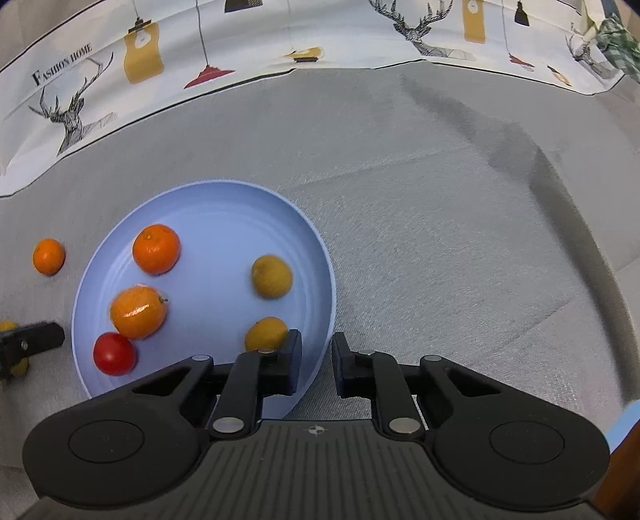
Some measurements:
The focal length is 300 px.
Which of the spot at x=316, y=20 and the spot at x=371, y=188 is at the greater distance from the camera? The spot at x=316, y=20
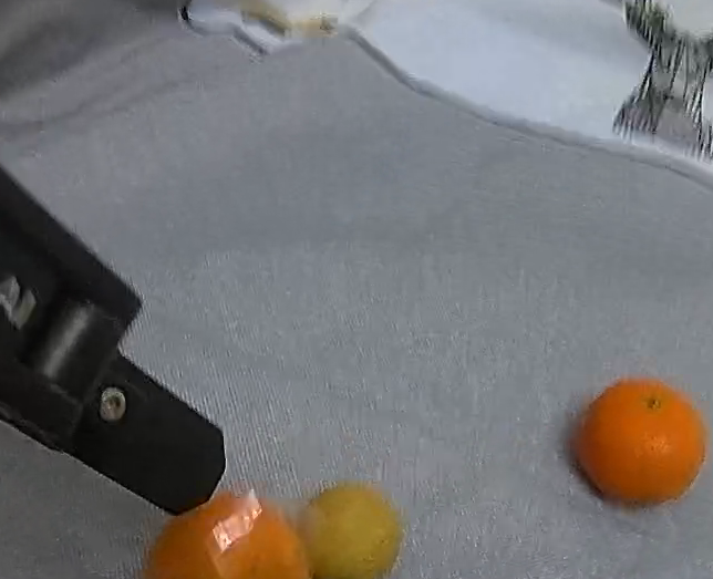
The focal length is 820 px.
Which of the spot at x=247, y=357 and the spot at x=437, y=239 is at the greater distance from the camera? The spot at x=437, y=239
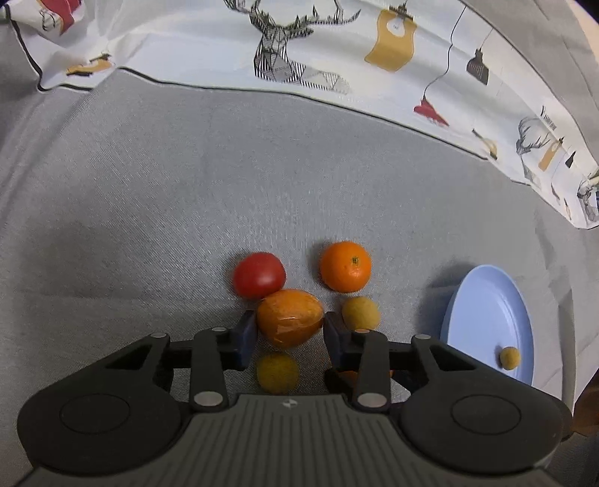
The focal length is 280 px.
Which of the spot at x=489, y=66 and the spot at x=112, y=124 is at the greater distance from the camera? The spot at x=489, y=66
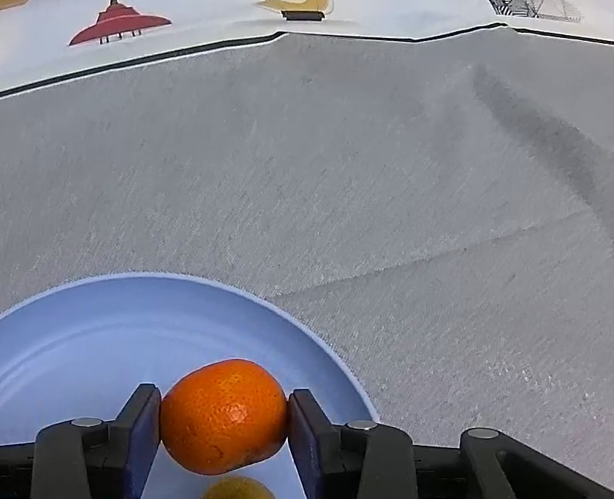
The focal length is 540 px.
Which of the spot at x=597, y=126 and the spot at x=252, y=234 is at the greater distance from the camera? The spot at x=597, y=126
